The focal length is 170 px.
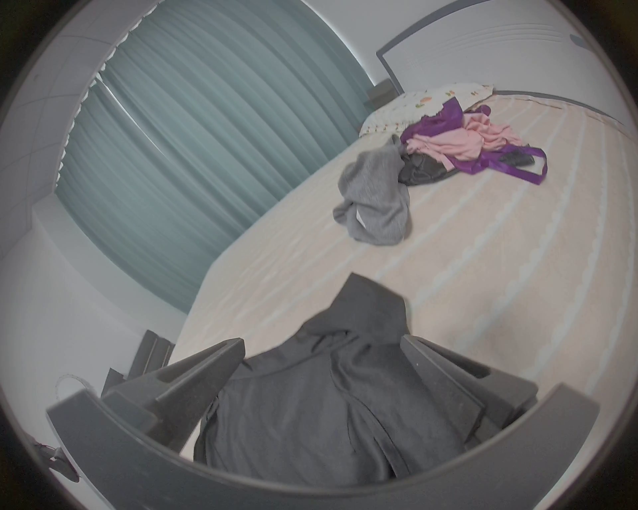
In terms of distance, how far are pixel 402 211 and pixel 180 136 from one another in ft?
5.527

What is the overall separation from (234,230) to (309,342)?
1542 millimetres

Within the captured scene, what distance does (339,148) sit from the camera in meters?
1.305

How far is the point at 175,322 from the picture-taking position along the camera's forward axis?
1813 millimetres

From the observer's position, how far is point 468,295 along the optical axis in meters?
0.160

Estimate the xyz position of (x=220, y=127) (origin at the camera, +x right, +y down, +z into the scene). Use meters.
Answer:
(-0.762, -0.991, 1.028)

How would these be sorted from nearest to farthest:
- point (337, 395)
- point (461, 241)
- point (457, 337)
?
point (457, 337) → point (337, 395) → point (461, 241)

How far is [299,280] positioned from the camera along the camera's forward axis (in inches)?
15.21

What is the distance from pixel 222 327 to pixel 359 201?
52.8 centimetres

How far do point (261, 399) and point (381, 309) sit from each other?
249mm

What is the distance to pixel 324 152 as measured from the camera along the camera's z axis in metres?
1.299

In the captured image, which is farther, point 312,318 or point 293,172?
point 293,172

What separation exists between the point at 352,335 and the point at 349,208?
0.943ft

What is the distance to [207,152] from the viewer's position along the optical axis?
110.7 centimetres

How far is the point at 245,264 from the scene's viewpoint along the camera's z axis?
0.707 m

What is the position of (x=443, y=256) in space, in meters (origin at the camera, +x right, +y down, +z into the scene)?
(0.177, 0.002, 0.210)

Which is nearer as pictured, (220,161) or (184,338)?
(184,338)

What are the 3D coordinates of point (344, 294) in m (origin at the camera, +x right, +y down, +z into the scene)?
(0.036, 0.055, 0.236)

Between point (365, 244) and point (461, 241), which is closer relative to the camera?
point (461, 241)

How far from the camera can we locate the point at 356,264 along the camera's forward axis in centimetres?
30.9

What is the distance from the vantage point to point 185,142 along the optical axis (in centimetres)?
101.1

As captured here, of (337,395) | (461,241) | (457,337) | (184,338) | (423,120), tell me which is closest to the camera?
(457,337)

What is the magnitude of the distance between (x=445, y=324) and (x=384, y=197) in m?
0.209
